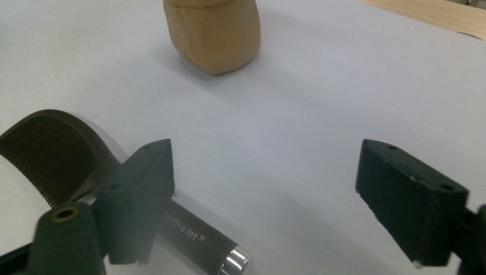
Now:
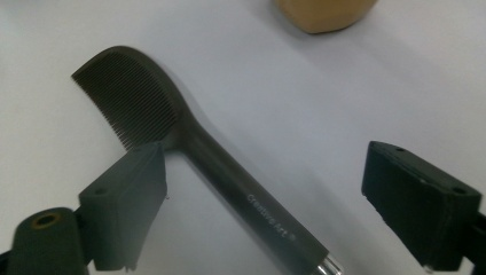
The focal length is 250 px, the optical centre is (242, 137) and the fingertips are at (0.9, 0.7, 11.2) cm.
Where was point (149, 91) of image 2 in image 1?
[71, 143]
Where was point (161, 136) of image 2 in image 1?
[81, 182]
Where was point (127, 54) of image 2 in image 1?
[51, 116]
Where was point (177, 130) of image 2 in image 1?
[97, 172]
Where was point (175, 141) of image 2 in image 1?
[94, 183]
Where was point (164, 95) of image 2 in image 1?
[85, 144]
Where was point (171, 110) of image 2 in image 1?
[92, 156]
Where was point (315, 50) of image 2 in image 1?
[222, 88]
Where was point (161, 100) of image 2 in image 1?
[82, 149]
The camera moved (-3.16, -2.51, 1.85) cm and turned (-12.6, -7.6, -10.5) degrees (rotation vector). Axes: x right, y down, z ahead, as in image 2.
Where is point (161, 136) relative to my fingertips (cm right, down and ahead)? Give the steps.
Same point in image 1: (81, 182)
Lens distortion: small
With the camera's turn undone = (81, 182) rotated by (12.6, 7.6, 10.5) degrees = (125, 101)
Disparity in x = 125 − 161 = -36 px
Pixels from centre = 125 − 242 = -117 px
Depth = (focal length × move right − pixels from centre × move ahead) ÷ disparity = (250 × (-3.16) − (-117) × 1.85) ÷ (-36) = (-790 − (-216.45)) ÷ (-36) = -573.55 ÷ (-36) = 15.9 cm
Right of the camera = (x − centre x) × depth ÷ focal length = (161 − 242) × 15.9 ÷ 250 = -5.2 cm
Down from the camera = (y − centre y) × depth ÷ focal length = (136 − 137) × 15.9 ÷ 250 = -0.1 cm
Offset = (right, down, depth) − fingertips = (-5.2, -0.1, 15.9) − (0.9, 0.7, 11.2) = (-6.1, -0.8, 4.7) cm
Between the fingers? no
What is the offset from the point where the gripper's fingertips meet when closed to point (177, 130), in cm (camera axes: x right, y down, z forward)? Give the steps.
Same point in image 1: (97, 172)
Lens distortion: small
With the camera's turn undone = (97, 172) rotated by (12.6, 7.6, 10.5) degrees = (139, 94)
Disparity in x = 139 − 177 = -38 px
Pixels from centre = 139 − 242 = -103 px
Depth = (focal length × move right − pixels from centre × move ahead) ÷ disparity = (250 × (-3.16) − (-103) × 1.85) ÷ (-38) = (-790 − (-190.55)) ÷ (-38) = -599.45 ÷ (-38) = 15.8 cm
Right of the camera = (x − centre x) × depth ÷ focal length = (177 − 242) × 15.8 ÷ 250 = -4.1 cm
Down from the camera = (y − centre y) × depth ÷ focal length = (130 − 137) × 15.8 ÷ 250 = -0.4 cm
Offset = (right, down, depth) − fingertips = (-4.1, -0.4, 15.8) − (0.9, 0.7, 11.2) = (-5.0, -1.1, 4.6) cm
Between the fingers? no
